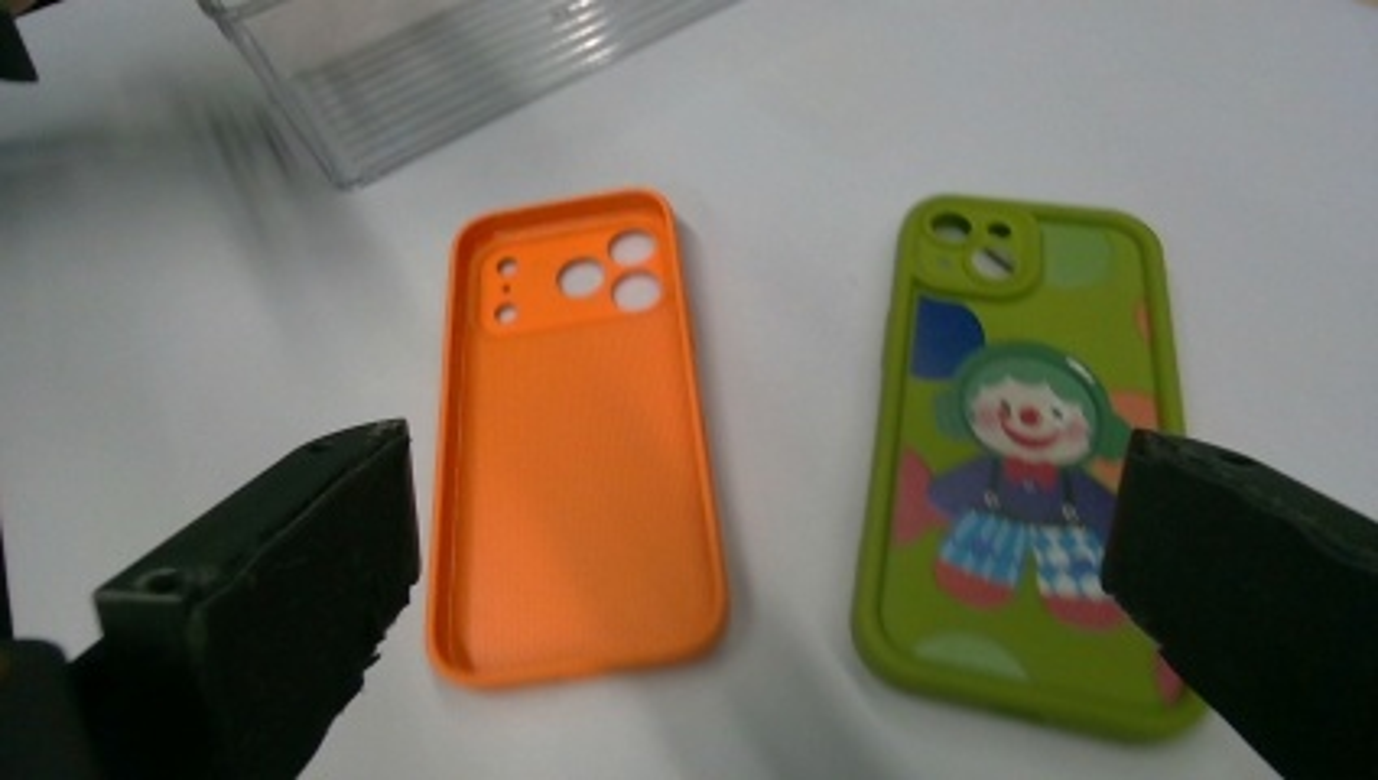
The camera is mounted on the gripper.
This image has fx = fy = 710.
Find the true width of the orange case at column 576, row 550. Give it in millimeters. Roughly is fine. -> ~76mm
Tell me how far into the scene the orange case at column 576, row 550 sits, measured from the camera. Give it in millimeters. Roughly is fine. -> ~189mm
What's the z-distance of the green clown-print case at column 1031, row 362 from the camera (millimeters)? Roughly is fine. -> ~193mm
